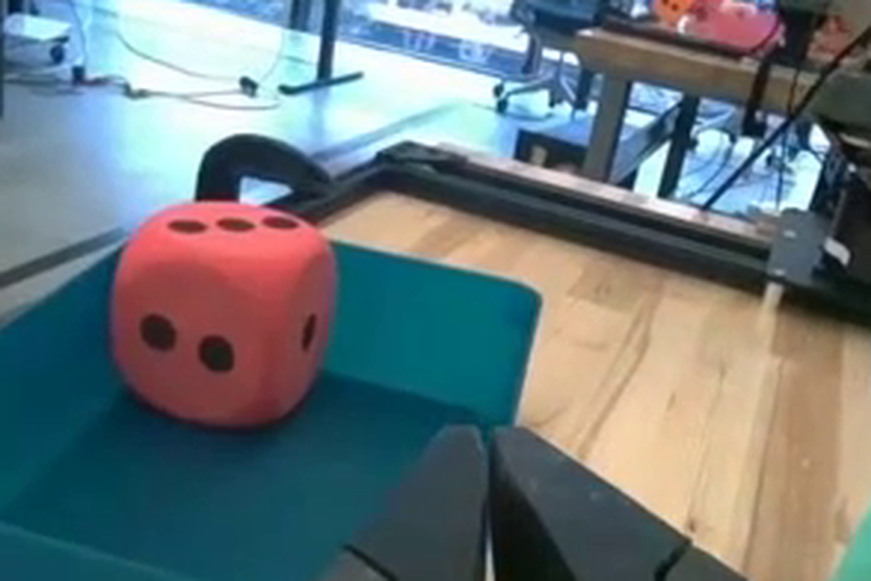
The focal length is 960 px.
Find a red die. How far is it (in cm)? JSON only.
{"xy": [226, 271], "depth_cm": 39.2}
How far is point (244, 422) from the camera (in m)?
0.42
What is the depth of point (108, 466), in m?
0.39
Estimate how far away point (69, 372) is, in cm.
39.1
